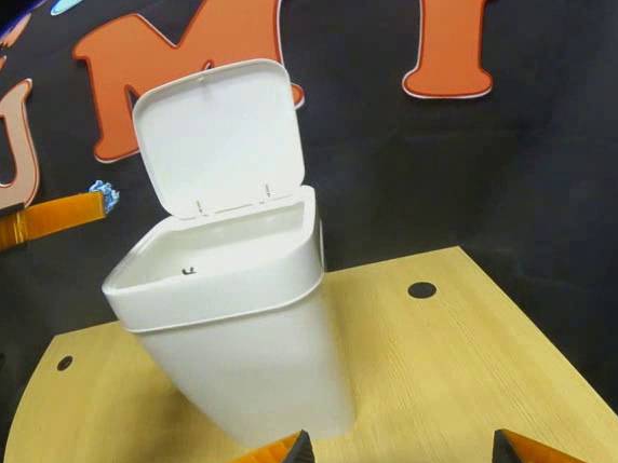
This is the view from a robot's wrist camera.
Give me the range from the camera to the point at (x=487, y=373). In cm, please. Reply in plain English.
About 36.8 centimeters.
Depth of the bin located at (x=245, y=349) from the viewer? In cm, please. Reply in plain English.
Close to 27.7 centimeters.
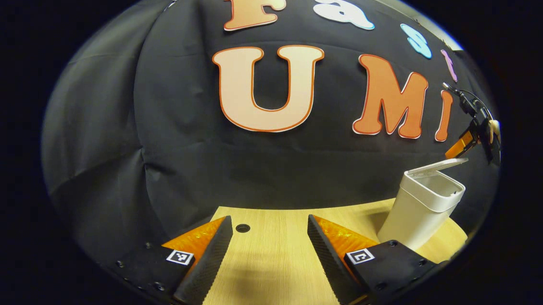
Give me the range from the camera to the point at (x=286, y=186). In cm, please. Reply in plain English.
About 53.2 centimeters.
Depth of the point at (x=330, y=251) from the viewer? In cm, please. Reply in plain English.
Close to 7.8 centimeters.
